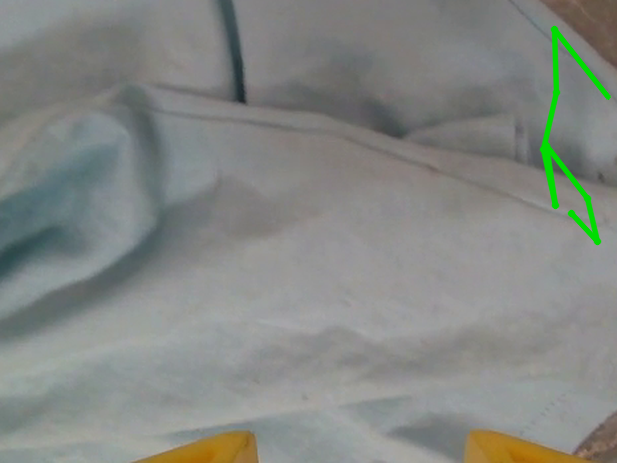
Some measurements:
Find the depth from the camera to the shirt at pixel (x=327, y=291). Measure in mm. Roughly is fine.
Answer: ~154 mm
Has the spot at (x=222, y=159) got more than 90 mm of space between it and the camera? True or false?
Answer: true
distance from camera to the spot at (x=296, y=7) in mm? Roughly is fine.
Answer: ~157 mm
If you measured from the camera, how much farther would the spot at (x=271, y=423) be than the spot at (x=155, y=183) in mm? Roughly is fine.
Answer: ~33 mm
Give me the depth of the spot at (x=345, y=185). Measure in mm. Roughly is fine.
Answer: ~151 mm
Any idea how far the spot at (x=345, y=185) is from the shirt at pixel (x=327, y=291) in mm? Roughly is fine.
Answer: ~32 mm
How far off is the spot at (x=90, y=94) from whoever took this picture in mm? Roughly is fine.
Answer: ~176 mm
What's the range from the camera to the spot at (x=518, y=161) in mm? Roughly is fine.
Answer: ~153 mm
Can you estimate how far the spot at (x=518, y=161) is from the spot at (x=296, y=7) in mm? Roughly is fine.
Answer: ~80 mm
